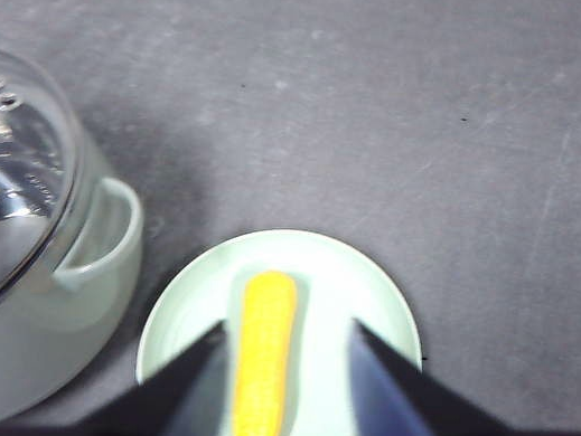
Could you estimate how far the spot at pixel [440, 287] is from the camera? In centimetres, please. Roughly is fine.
40 centimeters
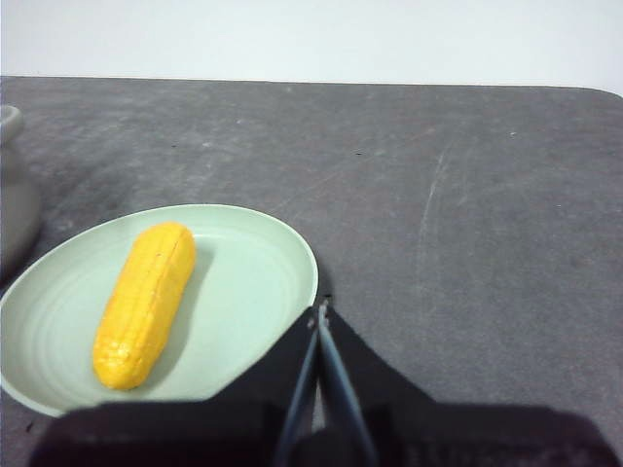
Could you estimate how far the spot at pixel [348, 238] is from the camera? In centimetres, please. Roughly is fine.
37 centimeters
